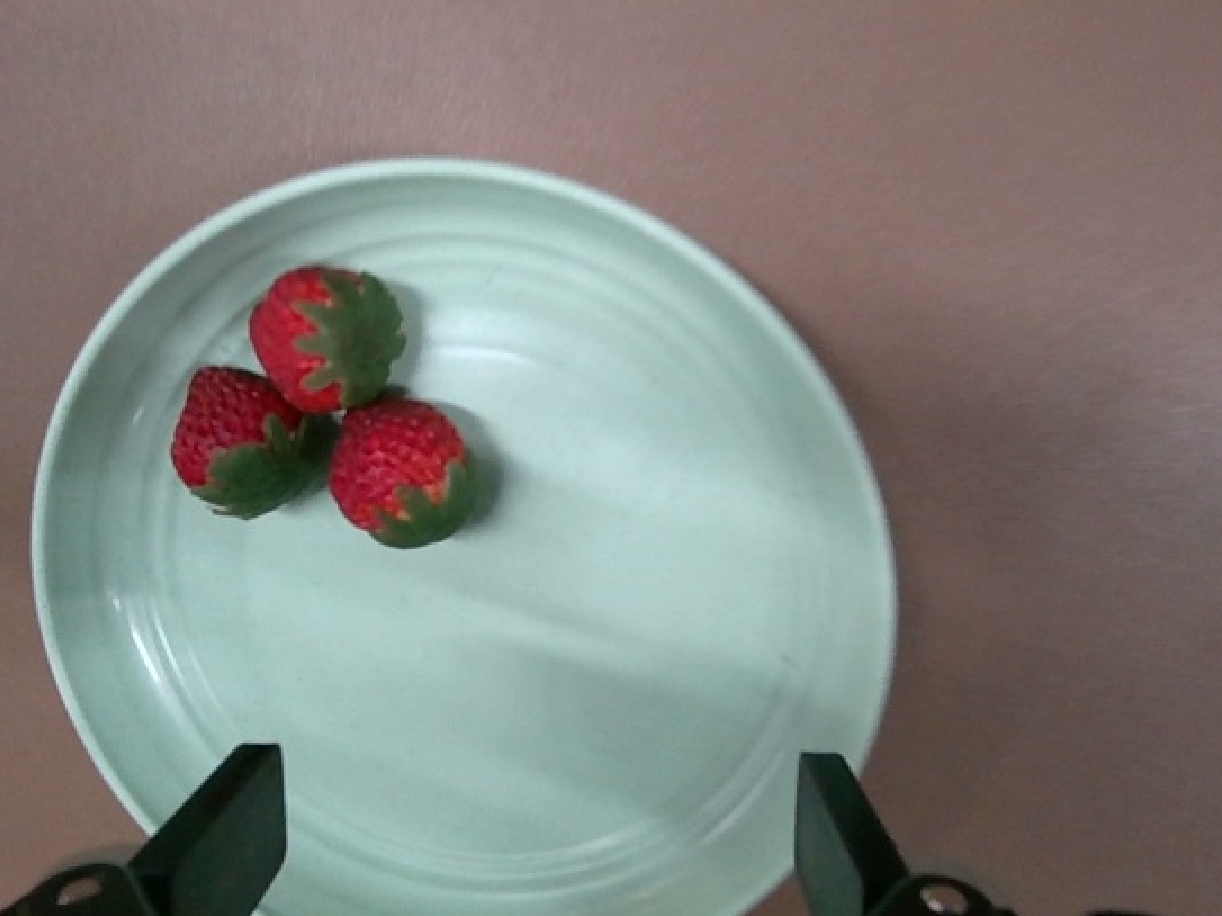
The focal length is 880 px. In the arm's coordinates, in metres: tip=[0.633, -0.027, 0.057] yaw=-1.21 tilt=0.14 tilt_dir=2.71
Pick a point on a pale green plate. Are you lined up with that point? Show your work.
Pale green plate: pixel (613, 597)
Spot straight below the gripper: (578, 676)
Gap right in the picture ≈ 0.010 m
Gap up in the picture ≈ 0.021 m
Picture right, in the arm's axes = (cos(yaw), sin(yaw)) = (cos(-1.21), sin(-1.21)) = (0.353, -0.936)
Picture up, in the arm's axes = (-sin(yaw), cos(yaw)) = (0.936, 0.353)
Move = gap right × picture right + gap up × picture up = 0.010 × (0.353, -0.936) + 0.021 × (0.936, 0.353) = (0.023, -0.002) m
New position = tip + move = (0.633, -0.027) + (0.023, -0.002) = (0.656, -0.029) m
Length of the move = √(0.023² + (-0.002)²) = 0.023 m
Lined up (within 0.02 m)? 0.023 ≥ 0.02, so no
